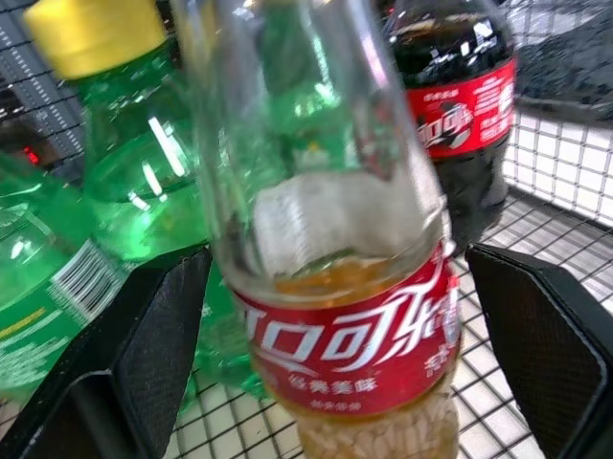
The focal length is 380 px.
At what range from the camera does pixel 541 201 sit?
250 millimetres

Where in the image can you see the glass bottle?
(354, 325)

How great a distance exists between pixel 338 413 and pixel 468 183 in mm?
130

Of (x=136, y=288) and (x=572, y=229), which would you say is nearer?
(x=136, y=288)

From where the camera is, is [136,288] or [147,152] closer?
[136,288]

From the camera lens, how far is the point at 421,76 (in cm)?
15.4

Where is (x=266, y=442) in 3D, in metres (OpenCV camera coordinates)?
(-0.020, 0.093, 0.165)

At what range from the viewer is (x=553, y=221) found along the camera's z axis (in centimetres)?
23.4

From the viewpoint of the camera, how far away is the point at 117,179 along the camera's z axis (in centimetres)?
10.8

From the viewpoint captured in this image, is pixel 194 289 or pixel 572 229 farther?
pixel 572 229

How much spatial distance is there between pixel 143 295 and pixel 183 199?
44 mm

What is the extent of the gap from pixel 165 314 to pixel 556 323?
7.0 centimetres

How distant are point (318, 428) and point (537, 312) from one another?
0.05 metres

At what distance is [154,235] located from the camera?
10.9 centimetres

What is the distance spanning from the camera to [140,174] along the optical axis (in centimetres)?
10.7

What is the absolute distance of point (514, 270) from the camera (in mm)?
80

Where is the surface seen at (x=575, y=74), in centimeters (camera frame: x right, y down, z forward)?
(23.7, -14.2, 34.5)

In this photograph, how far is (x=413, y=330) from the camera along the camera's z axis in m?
0.08
